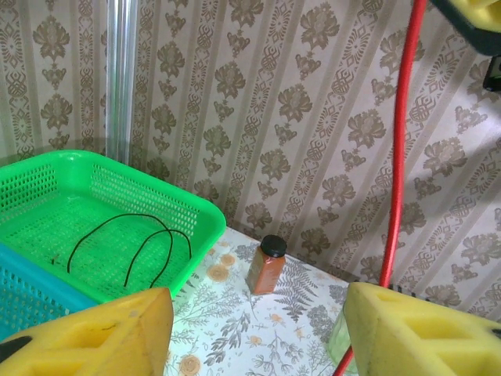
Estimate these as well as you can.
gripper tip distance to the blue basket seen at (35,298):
37.4 cm
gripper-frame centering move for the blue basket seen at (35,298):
25.6 cm to the left, 19.6 cm down
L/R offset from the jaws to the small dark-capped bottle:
2.3 cm to the right
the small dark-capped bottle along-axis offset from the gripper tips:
32.6 cm
